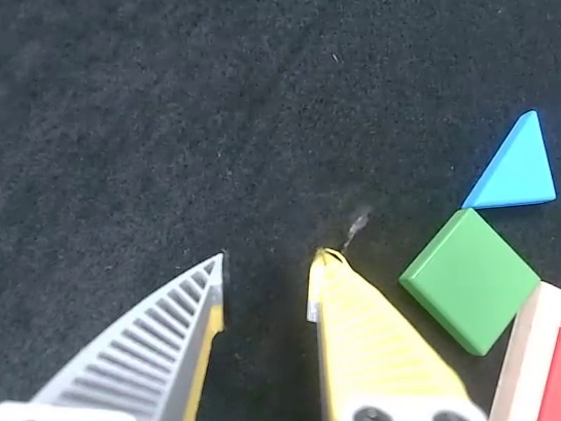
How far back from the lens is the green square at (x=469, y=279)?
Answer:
about 0.156 m
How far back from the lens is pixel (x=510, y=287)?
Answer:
about 0.159 m
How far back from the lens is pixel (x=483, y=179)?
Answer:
about 0.169 m
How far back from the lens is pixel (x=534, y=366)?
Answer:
about 0.157 m
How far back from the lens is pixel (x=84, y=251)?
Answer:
about 0.138 m
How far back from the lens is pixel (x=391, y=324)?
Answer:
about 0.106 m
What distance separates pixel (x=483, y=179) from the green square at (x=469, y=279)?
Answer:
about 0.037 m
